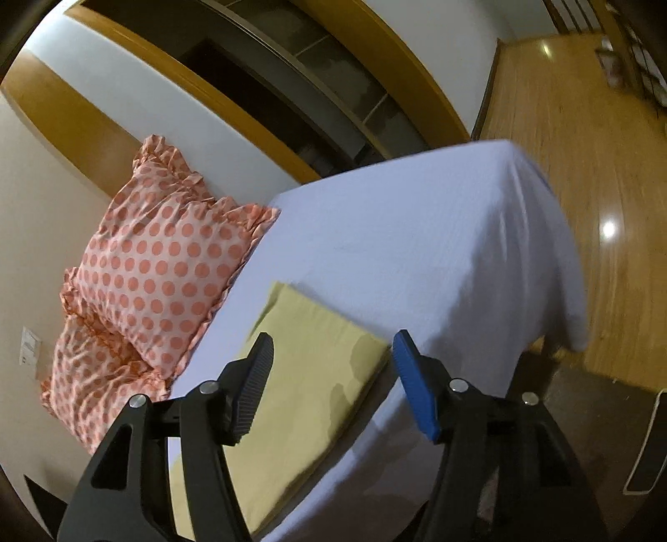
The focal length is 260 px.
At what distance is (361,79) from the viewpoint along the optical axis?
119.4 centimetres

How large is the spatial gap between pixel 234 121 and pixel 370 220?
60.6 cm

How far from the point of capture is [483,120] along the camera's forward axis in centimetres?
128.3

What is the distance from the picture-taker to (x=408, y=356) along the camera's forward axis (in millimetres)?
99

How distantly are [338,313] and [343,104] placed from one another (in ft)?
4.068

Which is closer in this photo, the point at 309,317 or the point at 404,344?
the point at 404,344

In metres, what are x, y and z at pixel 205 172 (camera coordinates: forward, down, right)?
(0.585, -0.266, -0.336)

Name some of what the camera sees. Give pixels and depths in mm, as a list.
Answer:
- pillows (162, 259): 401 mm
- pants (304, 375): 172 mm

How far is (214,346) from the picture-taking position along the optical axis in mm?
353

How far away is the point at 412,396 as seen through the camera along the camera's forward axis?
0.287 feet

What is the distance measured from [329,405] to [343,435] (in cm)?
2.1

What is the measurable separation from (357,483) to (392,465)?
23mm

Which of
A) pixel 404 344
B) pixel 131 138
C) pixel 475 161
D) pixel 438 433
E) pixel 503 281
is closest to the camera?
pixel 438 433

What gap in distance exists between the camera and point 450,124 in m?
1.173

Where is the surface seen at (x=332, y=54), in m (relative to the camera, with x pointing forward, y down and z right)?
(1.078, -1.257, 0.003)

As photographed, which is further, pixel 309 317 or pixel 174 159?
pixel 174 159

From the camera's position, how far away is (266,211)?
52.3 cm

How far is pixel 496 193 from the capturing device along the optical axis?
150mm
